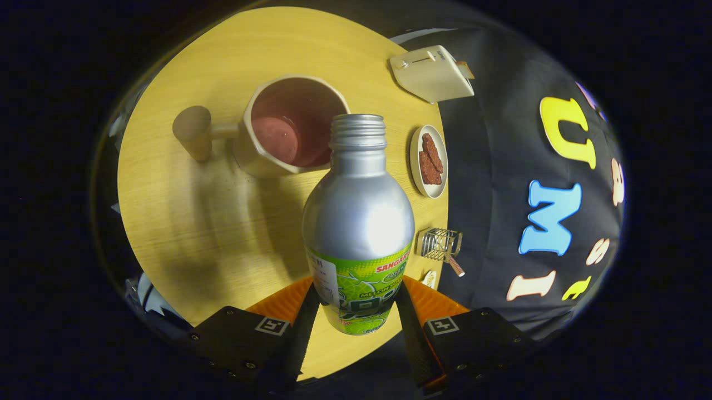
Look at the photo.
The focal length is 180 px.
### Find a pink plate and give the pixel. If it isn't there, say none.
none

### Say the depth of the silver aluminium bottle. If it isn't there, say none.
~0.078m

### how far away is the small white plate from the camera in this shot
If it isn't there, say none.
~0.426m

